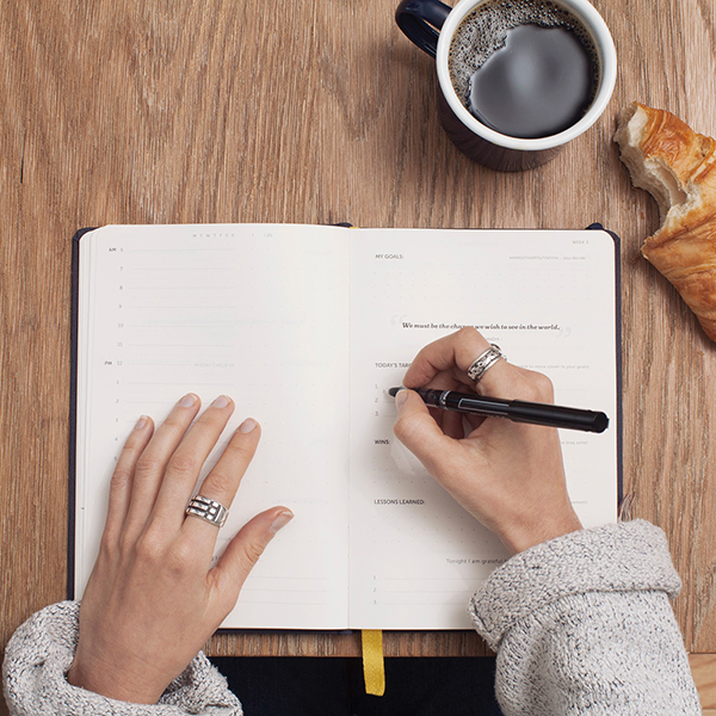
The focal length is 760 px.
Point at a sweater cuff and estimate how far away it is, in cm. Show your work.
Pixel: (574, 574)
Edges: (469, 608), (667, 545)
Apparent size = √((667 - 469)² + (608 - 545)²) = 208 px
Real size ≈ 10.4 cm
Distance from the camera = focal length × real size / apparent size = 760 × 10.4 / 208 = 38.0 cm
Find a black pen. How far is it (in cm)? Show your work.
Pixel: (512, 409)
Edges: (388, 390), (608, 424)
Apparent size = √((608 - 388)² + (424 - 390)²) = 223 px
Real size ≈ 10.3 cm
Distance from the camera = focal length × real size / apparent size = 760 × 10.3 / 223 = 35.1 cm
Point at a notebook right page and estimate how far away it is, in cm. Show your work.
Pixel: (532, 333)
Edges: (393, 627), (522, 233)
Apparent size = √((522 - 393)² + (627 - 233)²) = 415 px
Real size ≈ 23.1 cm
Distance from the camera = focal length × real size / apparent size = 760 × 23.1 / 415 = 42.3 cm
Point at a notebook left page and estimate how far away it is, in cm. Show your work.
Pixel: (240, 353)
Edges: (168, 228), (312, 625)
Apparent size = √((312 - 168)² + (625 - 228)²) = 422 px
Real size ≈ 23.5 cm
Distance from the camera = focal length × real size / apparent size = 760 × 23.5 / 422 = 42.3 cm
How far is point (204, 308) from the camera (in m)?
0.42
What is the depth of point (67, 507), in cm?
42.1
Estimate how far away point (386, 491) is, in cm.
41.9
